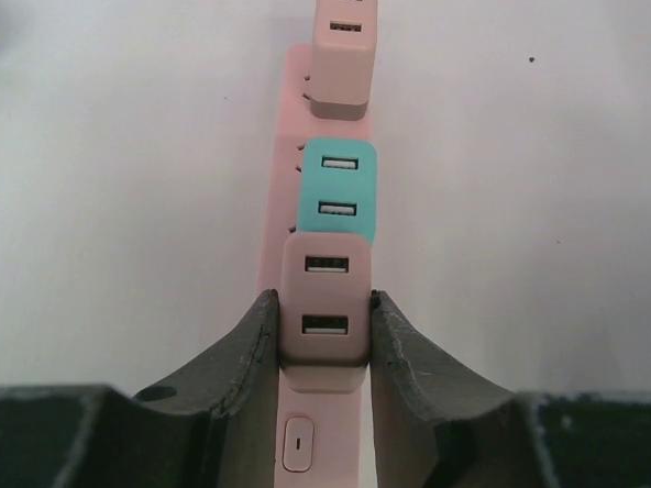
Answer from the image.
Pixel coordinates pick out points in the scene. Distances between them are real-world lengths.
Point 617,223 and point 537,358 are 0.09 meters apart.
The range from the camera to point 180,279 is 0.22 meters.
The distance from the camera to point 537,358 is 0.20 meters.
